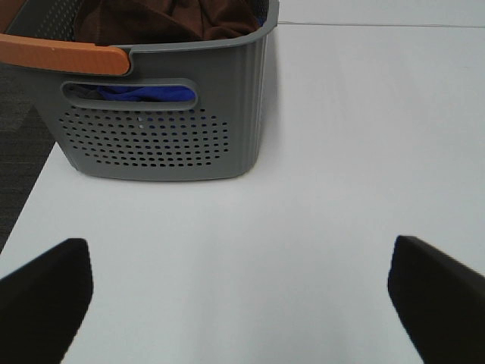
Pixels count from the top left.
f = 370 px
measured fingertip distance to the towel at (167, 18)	0.39 m
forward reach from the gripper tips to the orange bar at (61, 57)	0.21 m
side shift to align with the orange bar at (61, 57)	0.14 m left
